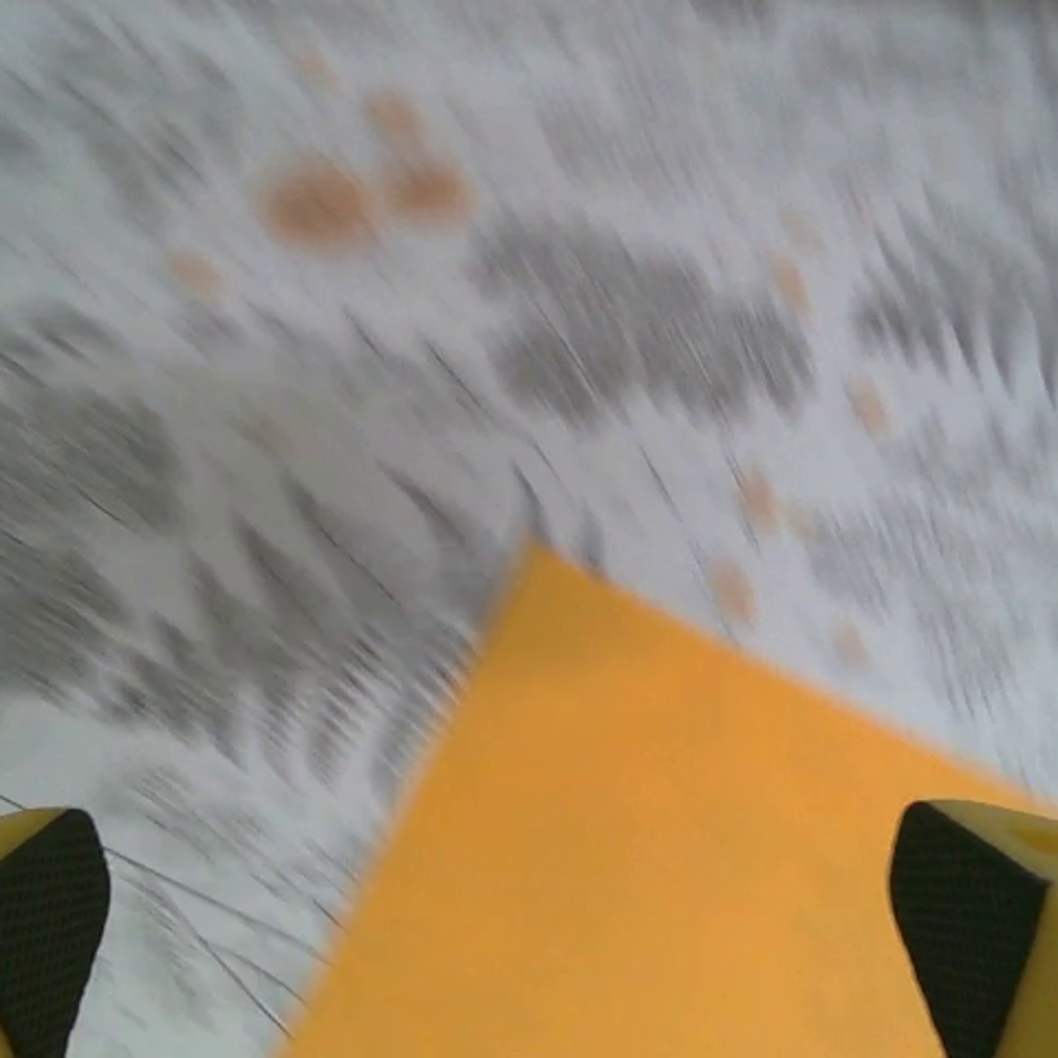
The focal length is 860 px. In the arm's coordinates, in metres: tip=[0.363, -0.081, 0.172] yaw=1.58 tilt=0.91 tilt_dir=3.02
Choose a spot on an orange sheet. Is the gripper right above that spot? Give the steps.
Orange sheet: pixel (649, 862)
Spot straight below the gripper: (406, 904)
Offset right in the picture: about 0.068 m
Offset up in the picture: about 0.010 m
Picture right, in the arm's axes = (cos(yaw), sin(yaw)) = (cos(1.58), sin(1.58)) = (-0.009, 1.000)
Picture up, in the arm's axes = (-sin(yaw), cos(yaw)) = (-1.000, -0.009)
Move = offset right * picture right + offset up * picture up = 0.068 * (-0.009, 1.000) + 0.010 * (-1.000, -0.009) = (-0.011, 0.068) m
New position = tip + move = (0.363, -0.081) + (-0.011, 0.068) = (0.352, -0.013) m
Length of the move = sqrt((-0.011)^2 + 0.068^2) = 0.069 m
Lined up (within 0.02 m)? 0.069 >= 0.02, so no
